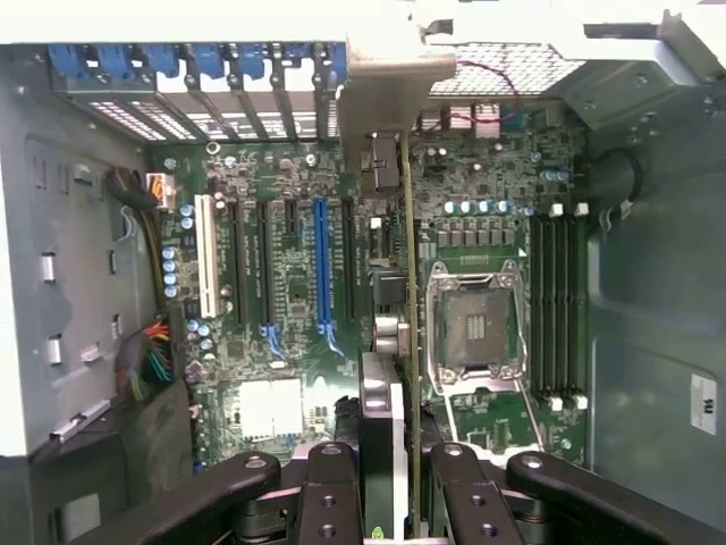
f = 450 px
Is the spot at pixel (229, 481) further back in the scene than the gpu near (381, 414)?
No.
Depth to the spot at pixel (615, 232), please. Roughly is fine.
Approximately 13 in.
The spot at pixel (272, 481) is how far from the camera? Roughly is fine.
Approximately 4 in.
